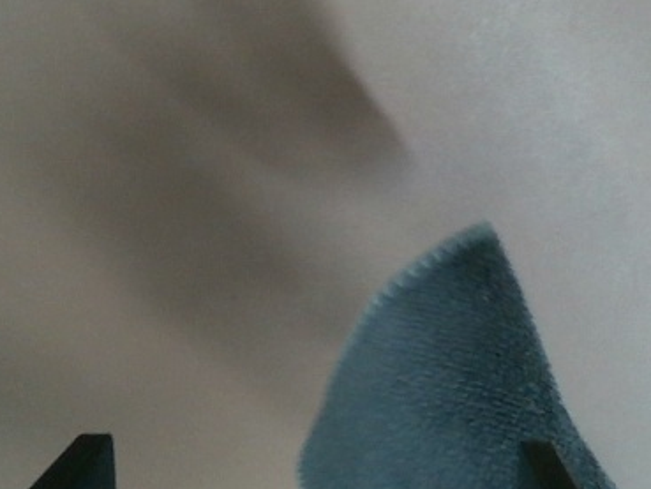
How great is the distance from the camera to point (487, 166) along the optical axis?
372 mm

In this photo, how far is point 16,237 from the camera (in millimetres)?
381

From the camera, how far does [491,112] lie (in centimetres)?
35.3

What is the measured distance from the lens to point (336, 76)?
1.108 feet

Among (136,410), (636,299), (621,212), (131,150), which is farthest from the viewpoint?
(136,410)

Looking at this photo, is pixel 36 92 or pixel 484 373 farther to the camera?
pixel 36 92

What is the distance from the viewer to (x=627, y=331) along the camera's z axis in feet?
1.473

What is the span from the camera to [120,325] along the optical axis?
42.1 cm

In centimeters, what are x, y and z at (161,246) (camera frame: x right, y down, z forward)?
(-9.2, 0.1, 39.1)

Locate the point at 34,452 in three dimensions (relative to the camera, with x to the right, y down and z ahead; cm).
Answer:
(-19.9, 14.2, 48.1)

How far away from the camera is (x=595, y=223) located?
0.397 meters

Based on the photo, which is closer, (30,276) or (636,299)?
(30,276)

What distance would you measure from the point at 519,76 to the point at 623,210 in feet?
0.371

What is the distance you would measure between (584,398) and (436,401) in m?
0.300

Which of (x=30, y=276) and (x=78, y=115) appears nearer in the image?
(x=78, y=115)

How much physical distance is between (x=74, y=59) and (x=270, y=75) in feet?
0.303

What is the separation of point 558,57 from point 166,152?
20.6cm

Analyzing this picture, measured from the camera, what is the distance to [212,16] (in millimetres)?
318

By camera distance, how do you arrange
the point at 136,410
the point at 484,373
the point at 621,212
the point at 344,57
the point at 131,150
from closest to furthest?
the point at 484,373
the point at 344,57
the point at 131,150
the point at 621,212
the point at 136,410

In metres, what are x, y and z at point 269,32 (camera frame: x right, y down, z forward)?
(-0.027, -0.101, 0.323)

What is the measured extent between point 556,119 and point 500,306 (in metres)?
0.153

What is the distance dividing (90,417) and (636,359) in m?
0.372

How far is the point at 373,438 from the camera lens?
24.4cm
